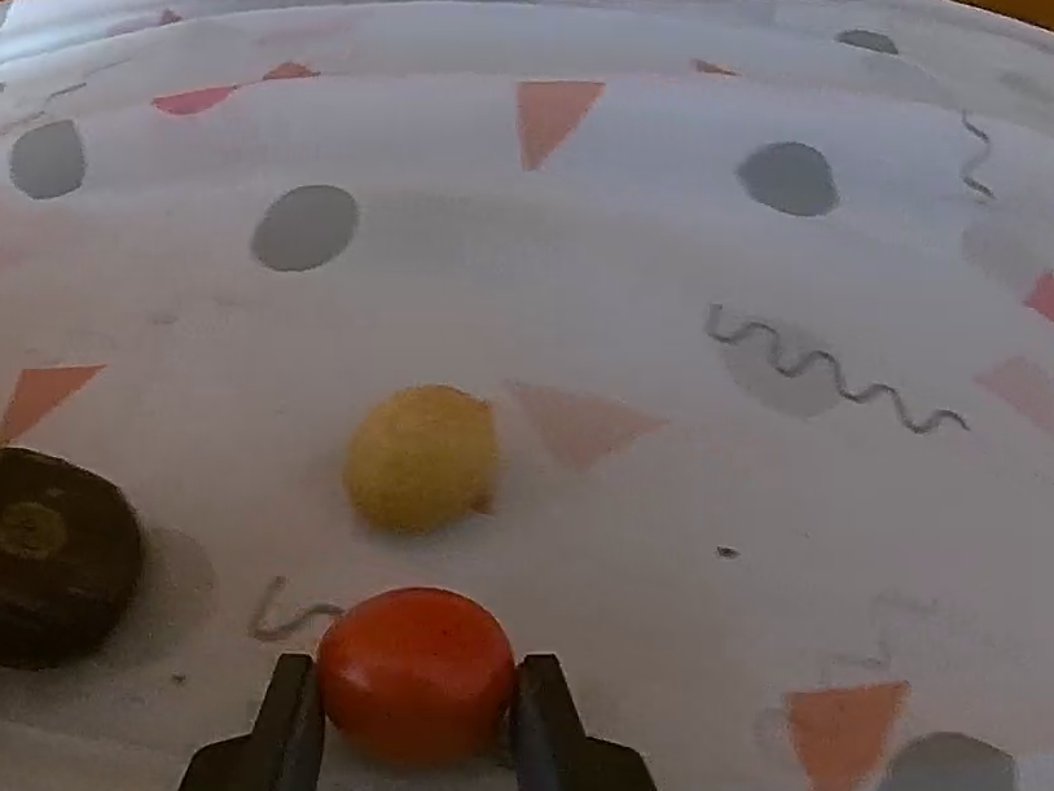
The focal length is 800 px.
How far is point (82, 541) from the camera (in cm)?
13.2
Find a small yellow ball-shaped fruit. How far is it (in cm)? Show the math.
Position in the image: (421, 457)
Edge pixels: (346, 458), (496, 458)
Span in pixels = 496 - 346 = 150 px
True span ≈ 2.8 cm
Distance = focal length · true span / span in pixels = 800 · 2.8 / 150 = 14.9 cm
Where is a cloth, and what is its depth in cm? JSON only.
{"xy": [983, 492], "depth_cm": 14.2}
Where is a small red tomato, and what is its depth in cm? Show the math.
Position in the image: (414, 668)
Edge pixels: (317, 677), (514, 677)
Span in pixels = 514 - 317 = 197 px
True span ≈ 2.9 cm
Distance = focal length · true span / span in pixels = 800 · 2.9 / 197 = 11.8 cm
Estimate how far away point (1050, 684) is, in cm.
11.4
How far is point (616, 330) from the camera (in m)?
0.178
